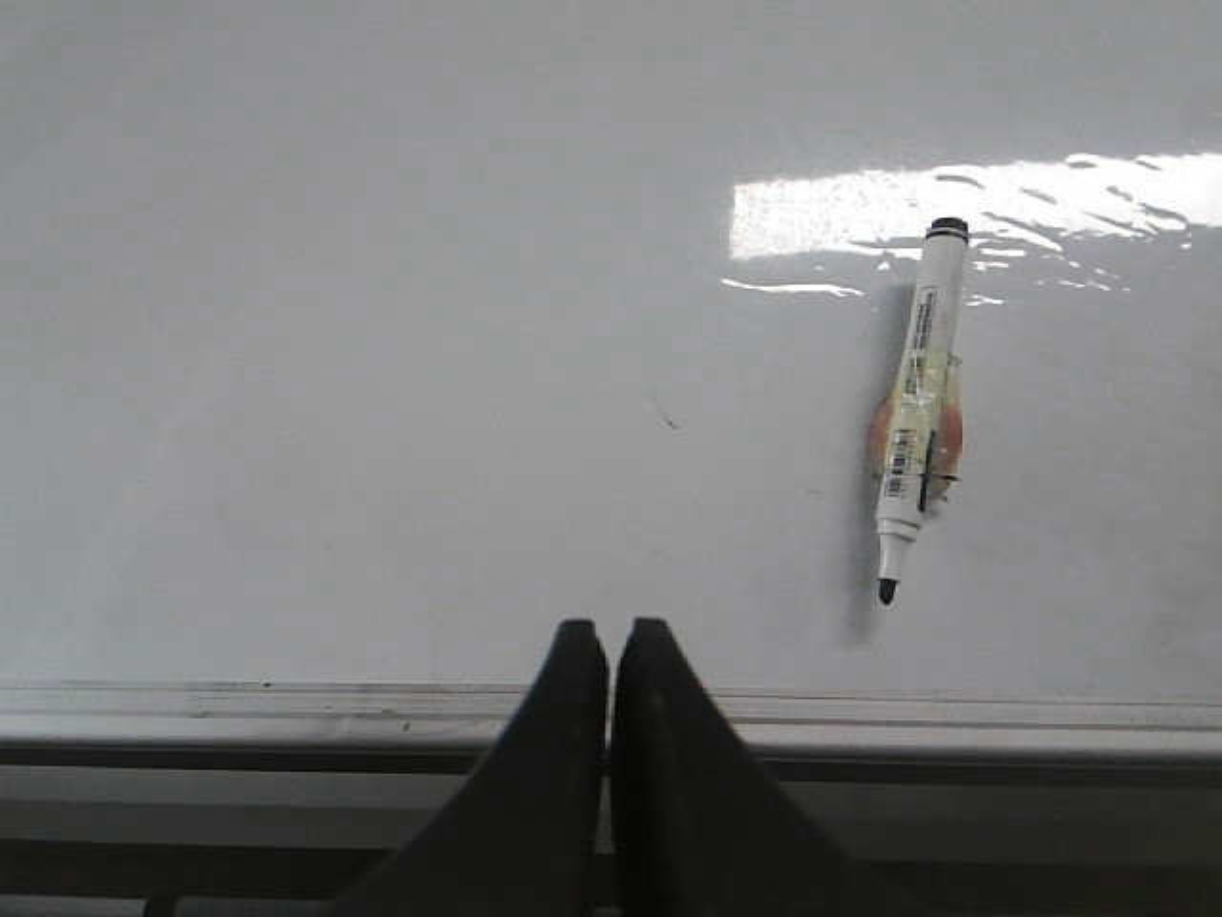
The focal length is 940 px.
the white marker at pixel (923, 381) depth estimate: 0.316 meters
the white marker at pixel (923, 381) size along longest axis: 0.141 meters
